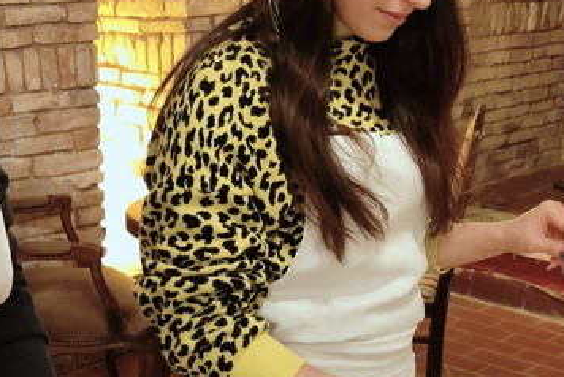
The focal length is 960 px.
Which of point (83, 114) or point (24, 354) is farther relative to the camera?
point (83, 114)

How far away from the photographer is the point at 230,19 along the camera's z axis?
161 cm

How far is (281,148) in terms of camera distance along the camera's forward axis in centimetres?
147

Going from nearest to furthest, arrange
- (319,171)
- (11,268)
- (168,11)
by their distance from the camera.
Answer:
(11,268), (319,171), (168,11)

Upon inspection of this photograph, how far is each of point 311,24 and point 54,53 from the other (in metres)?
2.53

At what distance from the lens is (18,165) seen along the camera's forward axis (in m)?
3.85

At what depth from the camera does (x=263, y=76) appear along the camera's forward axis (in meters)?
1.49

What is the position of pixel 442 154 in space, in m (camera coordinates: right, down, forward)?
(0.28, -0.06, 1.71)

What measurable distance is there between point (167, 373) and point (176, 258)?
235cm

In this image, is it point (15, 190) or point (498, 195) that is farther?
point (498, 195)

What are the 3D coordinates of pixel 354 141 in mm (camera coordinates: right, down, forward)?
(116, -74, 1565)

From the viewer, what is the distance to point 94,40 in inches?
159

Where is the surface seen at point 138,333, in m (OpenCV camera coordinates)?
(-0.53, 0.53, 3.50)

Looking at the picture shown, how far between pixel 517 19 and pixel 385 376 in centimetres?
570

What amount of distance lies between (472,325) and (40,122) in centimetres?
238

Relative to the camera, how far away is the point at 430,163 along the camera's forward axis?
5.50 ft

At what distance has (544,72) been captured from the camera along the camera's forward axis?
24.3 feet

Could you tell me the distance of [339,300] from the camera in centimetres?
158

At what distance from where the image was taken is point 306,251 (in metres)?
1.52

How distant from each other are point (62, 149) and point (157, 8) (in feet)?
3.46

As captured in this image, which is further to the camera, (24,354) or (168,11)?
(168,11)

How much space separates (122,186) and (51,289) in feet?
5.53

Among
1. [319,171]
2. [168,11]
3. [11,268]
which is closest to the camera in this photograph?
[11,268]
